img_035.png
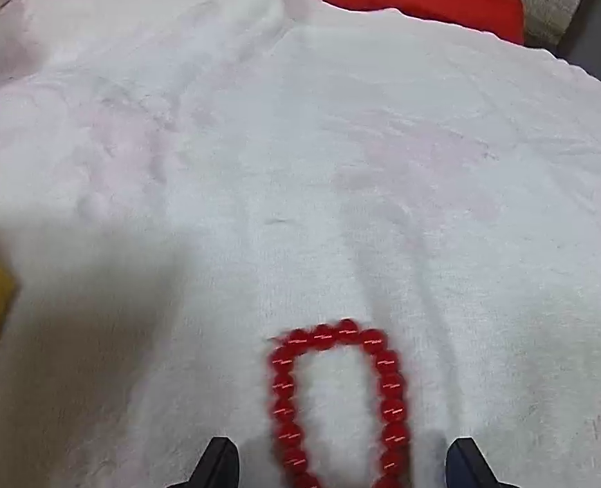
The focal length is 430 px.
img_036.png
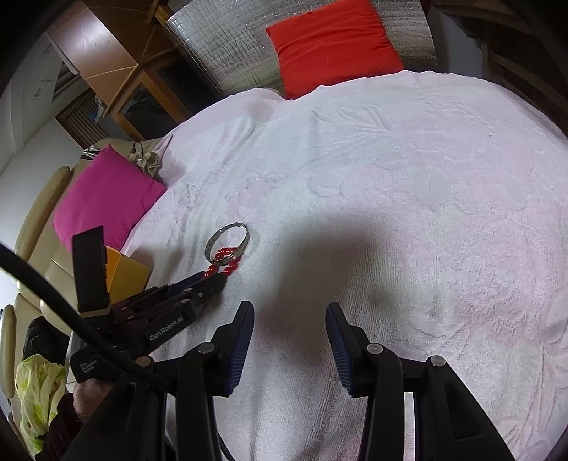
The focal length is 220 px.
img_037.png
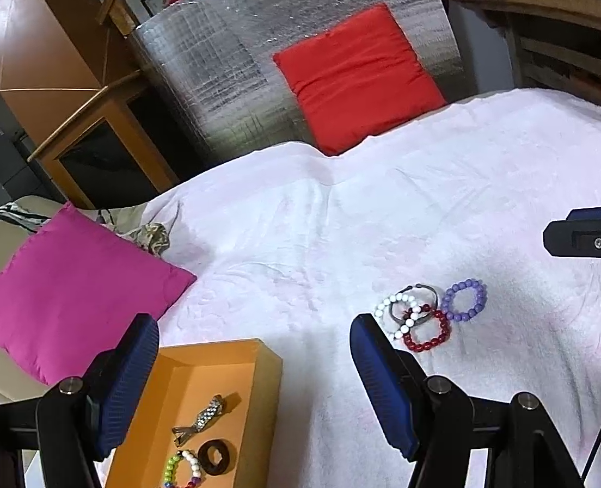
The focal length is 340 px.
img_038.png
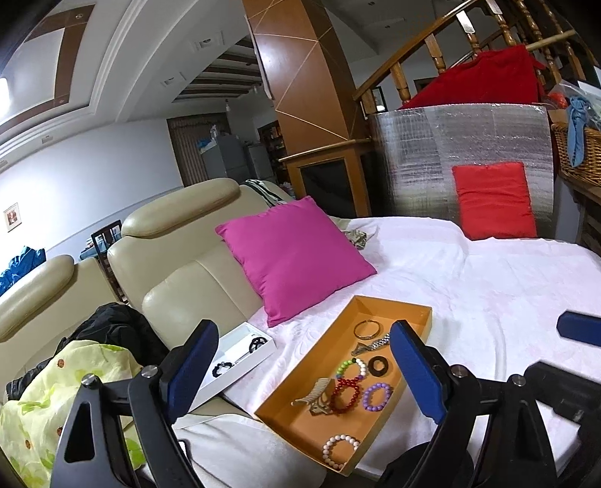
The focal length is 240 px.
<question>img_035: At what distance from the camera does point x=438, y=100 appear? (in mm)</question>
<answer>297 mm</answer>
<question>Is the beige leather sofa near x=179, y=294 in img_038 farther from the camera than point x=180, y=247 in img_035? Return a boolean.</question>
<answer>true</answer>
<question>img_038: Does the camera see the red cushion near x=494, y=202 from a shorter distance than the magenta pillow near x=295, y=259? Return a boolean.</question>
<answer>false</answer>
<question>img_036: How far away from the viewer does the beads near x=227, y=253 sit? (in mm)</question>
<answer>249 mm</answer>
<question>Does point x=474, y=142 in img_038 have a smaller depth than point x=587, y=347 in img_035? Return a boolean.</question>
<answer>false</answer>
